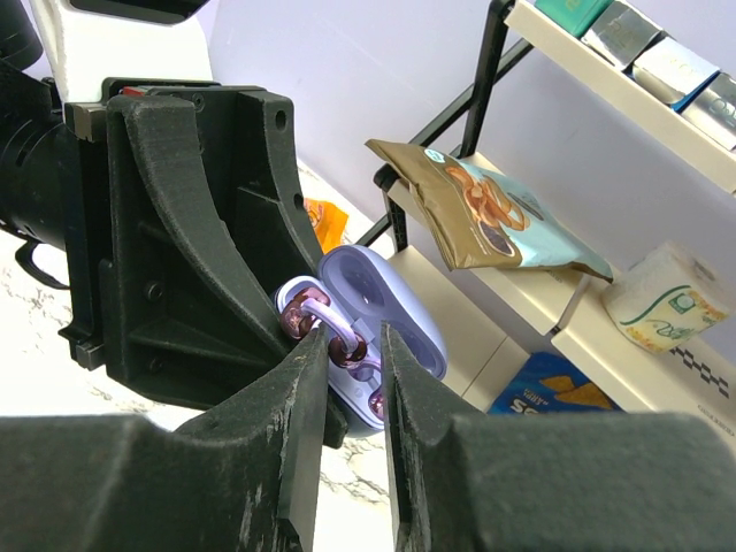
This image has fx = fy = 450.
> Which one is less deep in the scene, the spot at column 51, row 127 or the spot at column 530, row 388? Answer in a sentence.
The spot at column 51, row 127 is in front.
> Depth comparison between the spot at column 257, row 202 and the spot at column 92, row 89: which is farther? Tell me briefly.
the spot at column 257, row 202
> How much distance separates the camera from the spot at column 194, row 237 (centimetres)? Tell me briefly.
Roughly 13.0cm.
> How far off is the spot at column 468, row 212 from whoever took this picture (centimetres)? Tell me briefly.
44.6cm from the camera.
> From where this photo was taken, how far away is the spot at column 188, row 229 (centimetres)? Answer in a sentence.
I'd estimate 12.8cm.
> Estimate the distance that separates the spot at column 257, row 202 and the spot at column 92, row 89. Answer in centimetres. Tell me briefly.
About 6.2cm, straight-line.
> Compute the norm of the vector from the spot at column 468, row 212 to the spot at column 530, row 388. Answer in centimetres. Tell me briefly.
About 34.4cm, straight-line.
